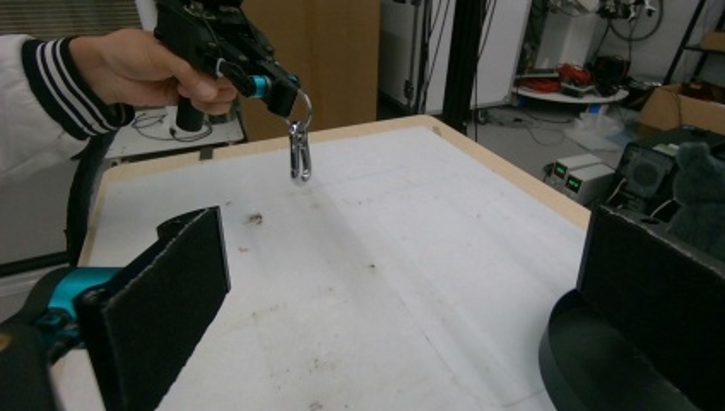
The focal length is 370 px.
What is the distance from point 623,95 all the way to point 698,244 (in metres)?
2.939

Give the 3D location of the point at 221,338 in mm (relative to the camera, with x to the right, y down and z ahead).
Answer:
(-114, 108, 300)

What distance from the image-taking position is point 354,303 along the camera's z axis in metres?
0.330

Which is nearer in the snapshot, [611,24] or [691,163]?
[691,163]

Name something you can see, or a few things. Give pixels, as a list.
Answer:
- clasp (300, 158)

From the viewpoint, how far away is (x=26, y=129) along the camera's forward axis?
11.96 inches

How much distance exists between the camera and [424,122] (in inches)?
29.70

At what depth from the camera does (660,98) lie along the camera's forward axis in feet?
7.003

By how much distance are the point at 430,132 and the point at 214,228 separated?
23.81 inches

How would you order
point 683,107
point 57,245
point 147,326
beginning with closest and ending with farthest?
point 147,326, point 57,245, point 683,107

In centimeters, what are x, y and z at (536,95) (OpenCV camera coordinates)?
(119.4, -75.4, 254.6)

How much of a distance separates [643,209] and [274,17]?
1.719 meters

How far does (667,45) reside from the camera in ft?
8.781

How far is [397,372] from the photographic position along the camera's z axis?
27.5 centimetres

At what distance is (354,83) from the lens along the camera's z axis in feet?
6.617

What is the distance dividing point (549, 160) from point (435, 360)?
6.757ft

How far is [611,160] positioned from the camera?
203.0 cm

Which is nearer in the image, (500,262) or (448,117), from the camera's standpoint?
(500,262)
